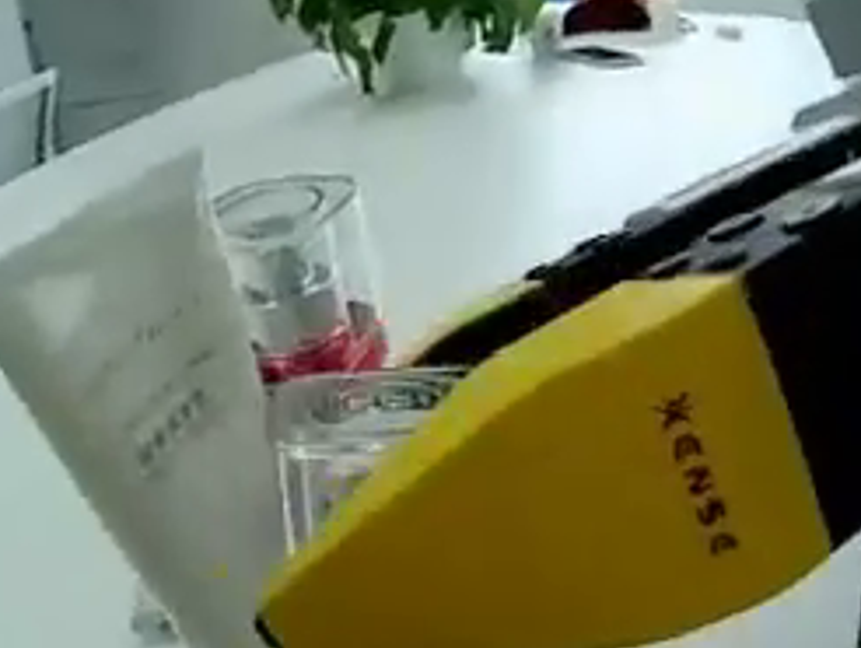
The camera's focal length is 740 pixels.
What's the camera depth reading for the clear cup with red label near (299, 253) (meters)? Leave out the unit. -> 0.168
